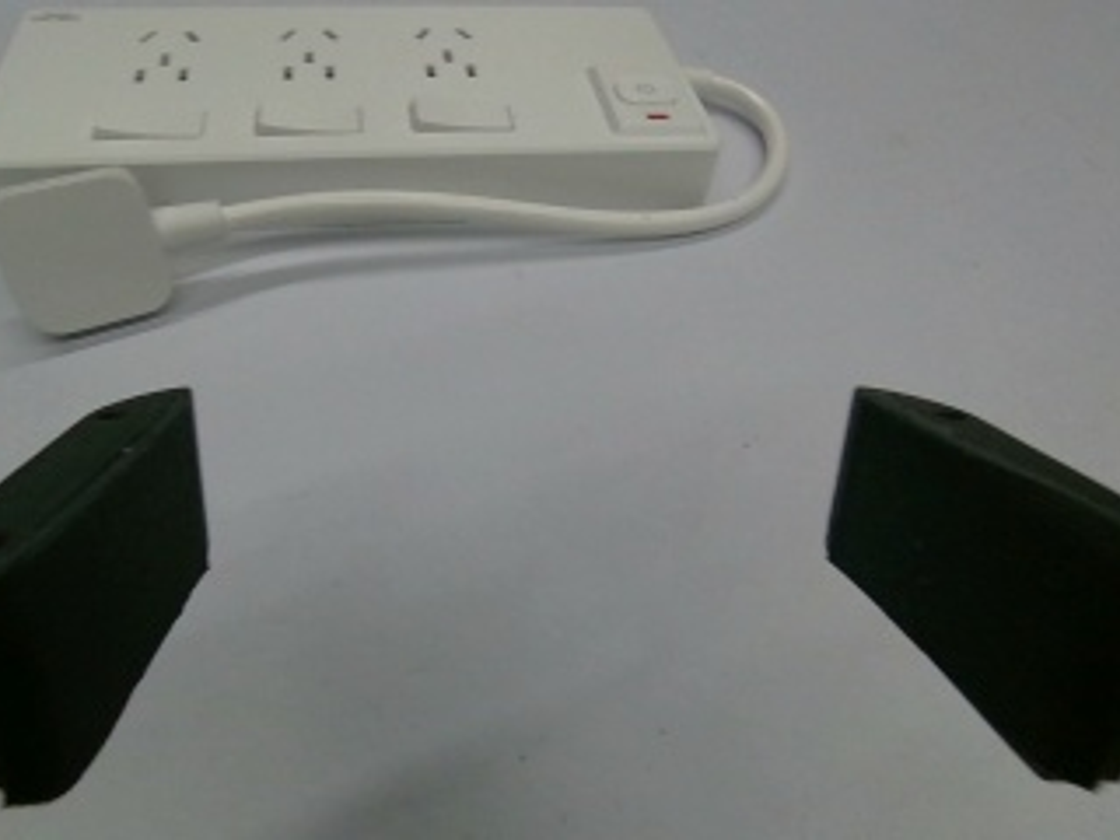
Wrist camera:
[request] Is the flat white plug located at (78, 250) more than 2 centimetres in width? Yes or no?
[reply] Yes.
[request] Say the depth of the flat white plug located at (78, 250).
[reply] 18.2 centimetres.
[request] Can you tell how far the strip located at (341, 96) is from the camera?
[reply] 22.6 centimetres.
